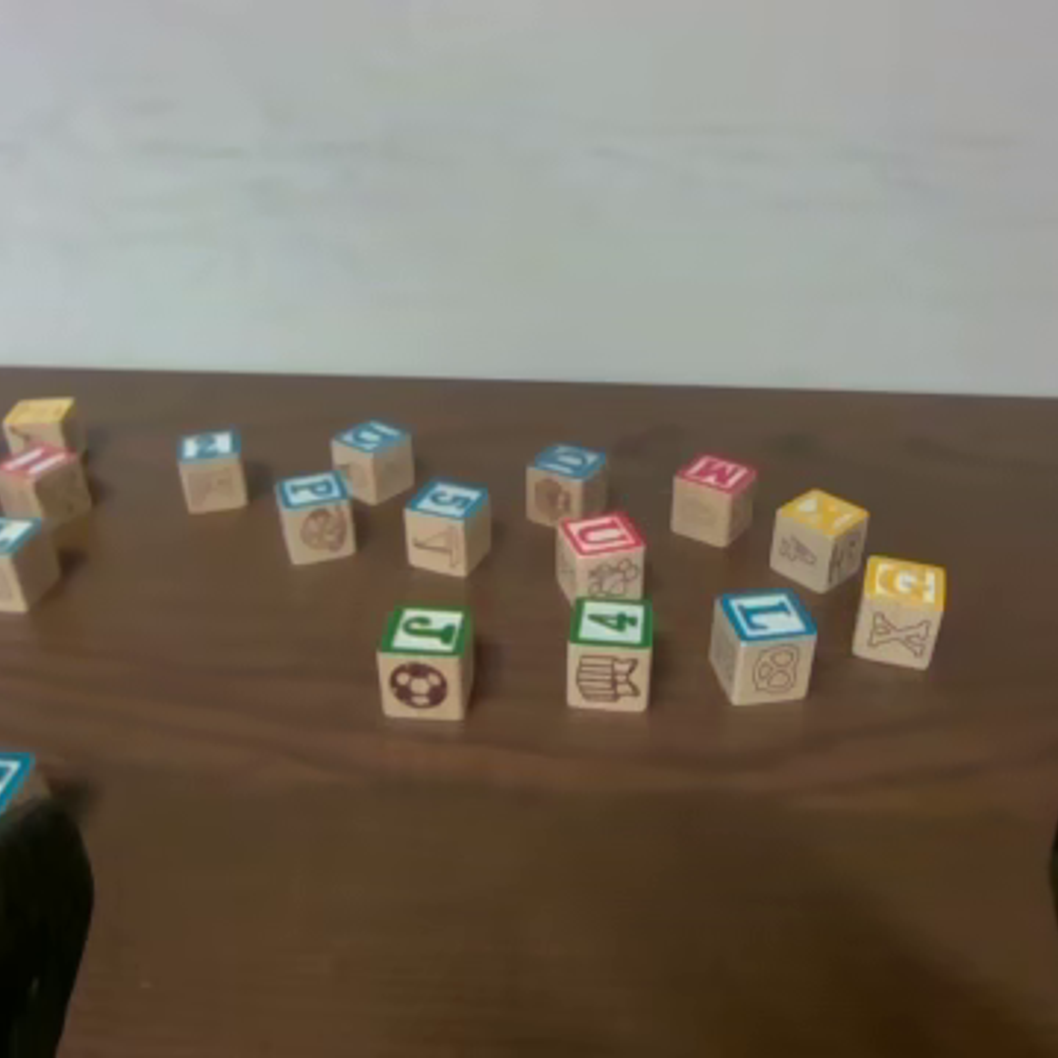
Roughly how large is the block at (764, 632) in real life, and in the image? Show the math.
Real size ≈ 4.1 cm
Endpoints: (764, 592), (764, 700)
Size in the image = 700 - 592 = 108 px
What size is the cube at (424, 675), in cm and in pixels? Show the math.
Real size ≈ 4.1 cm
Endpoints: (424, 606), (424, 718)
Size in the image = 718 - 606 = 112 px
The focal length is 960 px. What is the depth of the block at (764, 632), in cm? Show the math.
Depth = focal length × real size / size in the image = 960 × 4.1 / 108 = 36.4 cm
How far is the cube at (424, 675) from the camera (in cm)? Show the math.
Depth = focal length × real size / size in the image = 960 × 4.1 / 112 = 35.1 cm
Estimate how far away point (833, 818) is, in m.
0.314
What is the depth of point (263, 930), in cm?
27.8
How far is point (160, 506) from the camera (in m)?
0.487
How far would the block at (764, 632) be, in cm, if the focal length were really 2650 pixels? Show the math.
Depth = focal length × real size / size in the image = 2650 × 4.1 / 108 = 100.6 cm
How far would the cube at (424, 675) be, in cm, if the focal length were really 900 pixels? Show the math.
Depth = focal length × real size / size in the image = 900 × 4.1 / 112 = 32.9 cm
